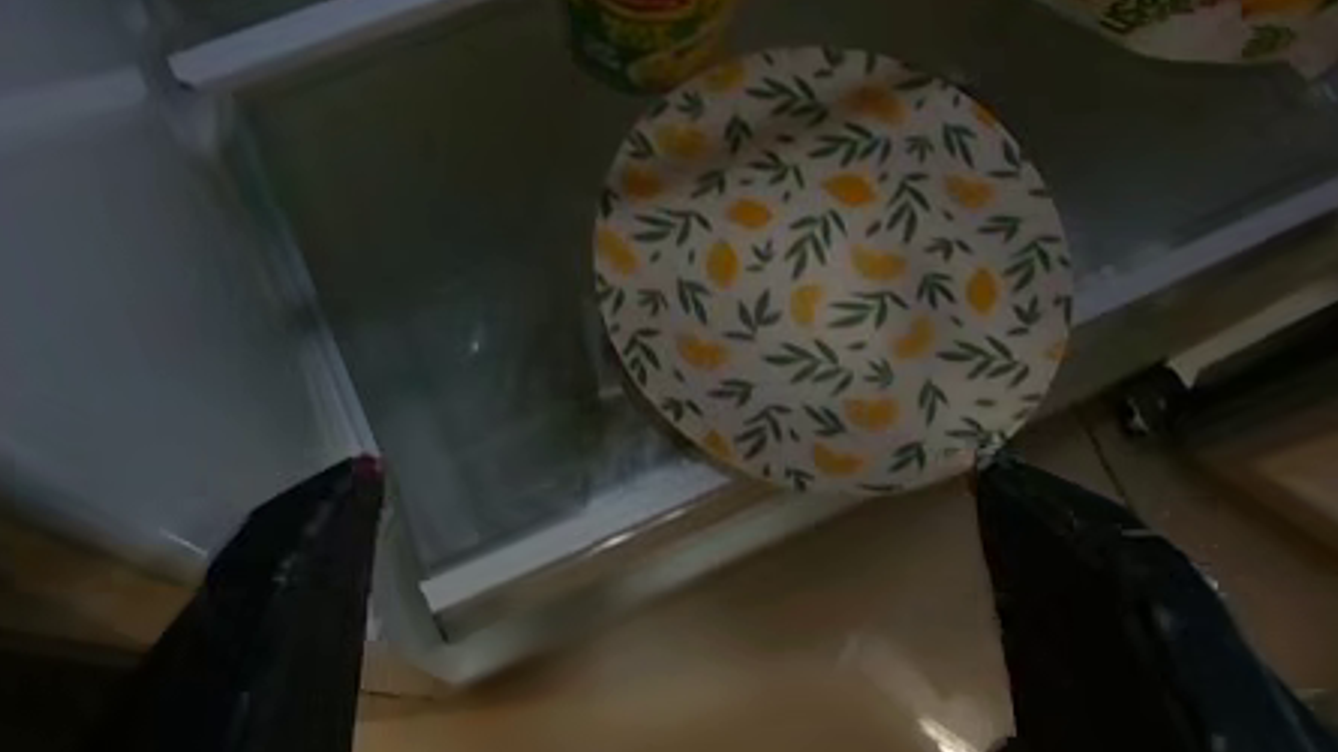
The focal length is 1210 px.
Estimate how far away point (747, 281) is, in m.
0.332
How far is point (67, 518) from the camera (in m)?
0.117
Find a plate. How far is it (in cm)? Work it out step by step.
Pixel: (834, 269)
Endpoints: (593, 270), (1071, 270)
Apparent size = 1071 - 593 = 478 px
Actual size: about 13.4 cm
Distance from the camera = focal length * actual size / apparent size = 1210 * 13.4 / 478 = 33.9 cm
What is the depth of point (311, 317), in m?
0.329
